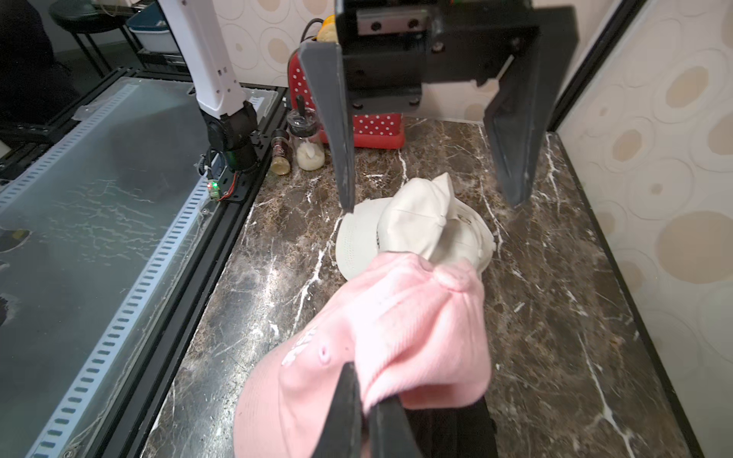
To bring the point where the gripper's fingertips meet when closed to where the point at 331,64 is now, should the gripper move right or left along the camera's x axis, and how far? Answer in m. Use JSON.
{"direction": "left", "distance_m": 0.018}

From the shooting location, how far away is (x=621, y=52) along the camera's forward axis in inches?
21.70

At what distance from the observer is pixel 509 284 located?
454mm

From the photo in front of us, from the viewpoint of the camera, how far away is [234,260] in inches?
18.17

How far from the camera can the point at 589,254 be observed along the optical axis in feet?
1.612

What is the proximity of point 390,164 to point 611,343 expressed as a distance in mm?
495

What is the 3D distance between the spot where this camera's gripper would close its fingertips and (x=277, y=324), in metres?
0.351

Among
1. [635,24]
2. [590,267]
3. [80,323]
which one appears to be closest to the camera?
[80,323]

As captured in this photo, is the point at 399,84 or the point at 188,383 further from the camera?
the point at 188,383

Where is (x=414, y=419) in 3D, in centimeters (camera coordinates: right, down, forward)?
(4.8, 17.8, 25.4)

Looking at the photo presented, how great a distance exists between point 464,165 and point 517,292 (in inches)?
11.69

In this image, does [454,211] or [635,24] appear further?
[635,24]

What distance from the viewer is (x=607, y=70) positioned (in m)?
0.580

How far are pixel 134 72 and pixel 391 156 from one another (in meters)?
0.837

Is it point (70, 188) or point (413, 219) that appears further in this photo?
point (70, 188)

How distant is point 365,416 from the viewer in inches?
2.77

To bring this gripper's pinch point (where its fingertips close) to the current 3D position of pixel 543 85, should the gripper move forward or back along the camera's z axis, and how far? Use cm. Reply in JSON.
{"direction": "forward", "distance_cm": 3.3}

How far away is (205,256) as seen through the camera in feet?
1.515

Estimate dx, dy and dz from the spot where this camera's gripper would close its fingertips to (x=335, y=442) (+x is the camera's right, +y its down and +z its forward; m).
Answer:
(-0.007, -0.004, -0.036)

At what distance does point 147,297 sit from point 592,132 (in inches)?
38.18

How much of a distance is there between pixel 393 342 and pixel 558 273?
526 mm

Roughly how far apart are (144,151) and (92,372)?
44.9 cm

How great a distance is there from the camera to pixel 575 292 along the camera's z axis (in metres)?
0.449

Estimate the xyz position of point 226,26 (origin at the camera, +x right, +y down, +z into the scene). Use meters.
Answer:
(-0.357, -0.480, 0.656)

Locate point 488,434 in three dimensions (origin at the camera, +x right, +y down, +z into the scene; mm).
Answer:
(136, 214, 284)

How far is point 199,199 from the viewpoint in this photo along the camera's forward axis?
1.733 ft

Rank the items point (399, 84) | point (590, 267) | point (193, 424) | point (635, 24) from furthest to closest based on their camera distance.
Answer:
point (635, 24)
point (590, 267)
point (193, 424)
point (399, 84)
